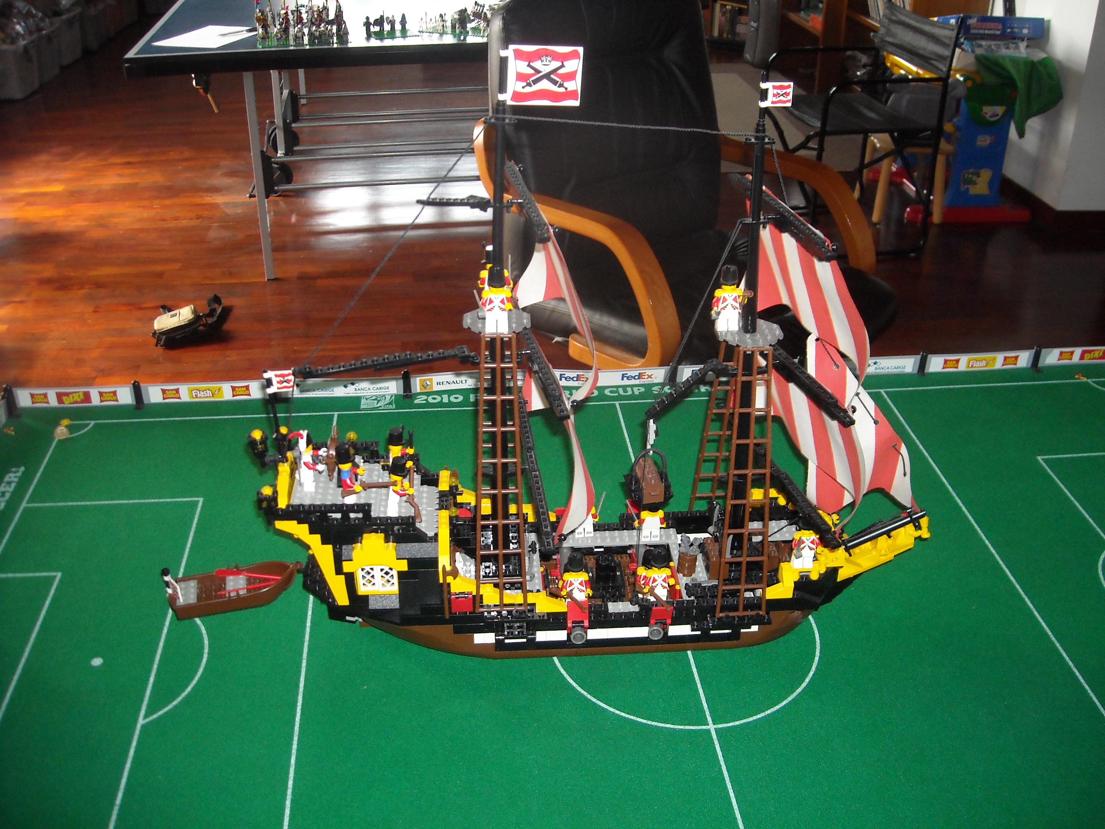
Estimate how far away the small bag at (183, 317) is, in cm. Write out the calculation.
Opposite edges: (153, 326), (223, 312)
Real size ≈ 19.7 cm
Size in the image = sqrt((223 - 153)^2 + (326 - 312)^2) = 71 px
Focal length ≈ 1120 px
Depth = focal length * real size / size in the image = 1120 * 19.7 / 71 = 310.8 cm
